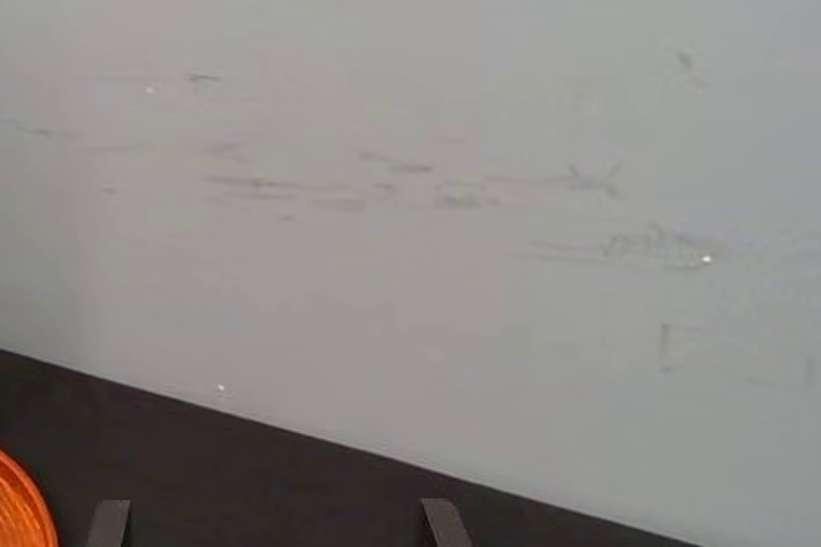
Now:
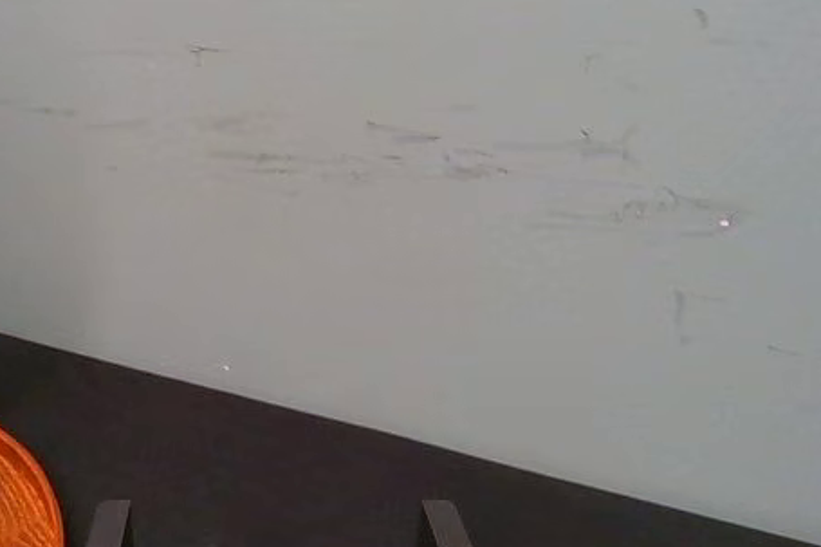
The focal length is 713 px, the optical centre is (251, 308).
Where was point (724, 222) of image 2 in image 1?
[706, 259]
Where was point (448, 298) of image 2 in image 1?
[438, 325]
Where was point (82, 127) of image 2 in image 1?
[81, 149]
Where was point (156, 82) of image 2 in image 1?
[154, 107]
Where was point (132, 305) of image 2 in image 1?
[129, 325]
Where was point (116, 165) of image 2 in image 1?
[114, 187]
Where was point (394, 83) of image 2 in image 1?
[387, 115]
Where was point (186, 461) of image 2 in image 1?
[180, 481]
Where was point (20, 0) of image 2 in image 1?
[22, 25]
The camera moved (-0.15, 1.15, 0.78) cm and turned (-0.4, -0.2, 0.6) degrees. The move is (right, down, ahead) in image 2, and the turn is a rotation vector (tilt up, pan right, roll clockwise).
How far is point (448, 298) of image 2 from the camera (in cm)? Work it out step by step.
Same point in image 1: (438, 325)
Lens distortion: small
Corrected for the turn = (438, 325) rotated by (0.4, 0.2, -0.6) degrees = (441, 318)
Parallax in y = 318 − 298 = 20 px
Pixels from centre = 318 − 308 = 10 px
Depth = (focal length × move down − pixels from centre × move ahead) ÷ parallax = (713 × 1.15 − 10 × 0.78) ÷ 20 = (819.95 − 7.8) ÷ 20 = 812.15 ÷ 20 = 40.6 cm
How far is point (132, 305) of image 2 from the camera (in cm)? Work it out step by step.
Same point in image 1: (129, 325)
Lens distortion: small
Corrected for the turn = (129, 325) rotated by (0.4, 0.2, -0.6) degrees = (132, 321)
Parallax in y = 321 − 305 = 16 px
Pixels from centre = 321 − 308 = 13 px
Depth = (focal length × move down − pixels from centre × move ahead) ÷ parallax = (713 × 1.15 − 13 × 0.78) ÷ 16 = (819.95 − 10.14) ÷ 16 = 809.81 ÷ 16 = 50.6 cm
